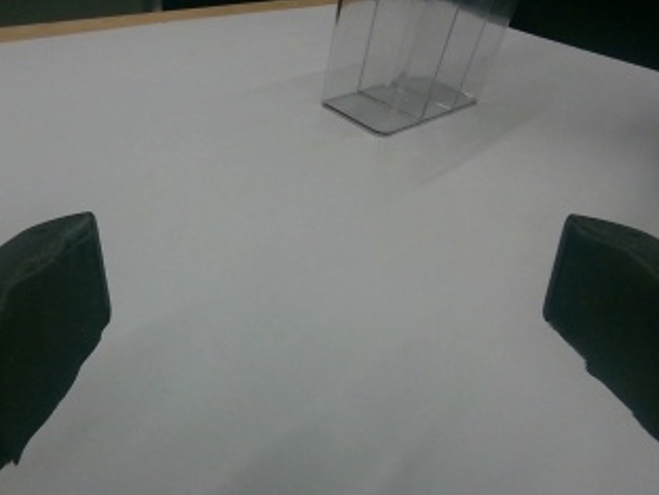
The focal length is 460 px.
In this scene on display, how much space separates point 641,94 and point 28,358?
549 mm

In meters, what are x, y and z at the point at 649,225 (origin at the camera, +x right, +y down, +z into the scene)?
(0.183, -0.013, 0.275)

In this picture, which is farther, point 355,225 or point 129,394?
point 355,225

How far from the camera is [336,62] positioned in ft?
1.002

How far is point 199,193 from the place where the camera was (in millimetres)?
227

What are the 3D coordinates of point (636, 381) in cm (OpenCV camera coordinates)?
(4.5, 2.0, 7.1)

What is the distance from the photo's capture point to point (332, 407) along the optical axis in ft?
0.493

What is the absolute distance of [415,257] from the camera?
0.217m

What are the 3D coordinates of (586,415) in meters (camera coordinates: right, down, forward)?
(0.090, 0.059, 0.166)

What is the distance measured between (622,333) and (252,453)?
10.3 cm

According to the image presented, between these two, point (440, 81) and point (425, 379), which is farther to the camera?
point (440, 81)

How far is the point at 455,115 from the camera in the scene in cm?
35.3

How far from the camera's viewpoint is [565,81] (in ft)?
1.499

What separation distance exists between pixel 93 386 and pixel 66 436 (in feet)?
0.056

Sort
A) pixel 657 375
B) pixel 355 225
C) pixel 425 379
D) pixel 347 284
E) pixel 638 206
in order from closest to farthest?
pixel 657 375
pixel 425 379
pixel 347 284
pixel 355 225
pixel 638 206

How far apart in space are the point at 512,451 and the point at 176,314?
0.405ft

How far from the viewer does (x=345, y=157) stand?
0.909ft

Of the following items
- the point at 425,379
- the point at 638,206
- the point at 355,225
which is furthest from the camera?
the point at 638,206

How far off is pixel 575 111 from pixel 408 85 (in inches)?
7.57

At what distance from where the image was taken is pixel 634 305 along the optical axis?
0.069 meters

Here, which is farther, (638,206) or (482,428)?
(638,206)

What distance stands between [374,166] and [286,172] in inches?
2.19

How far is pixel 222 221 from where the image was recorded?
8.36 inches
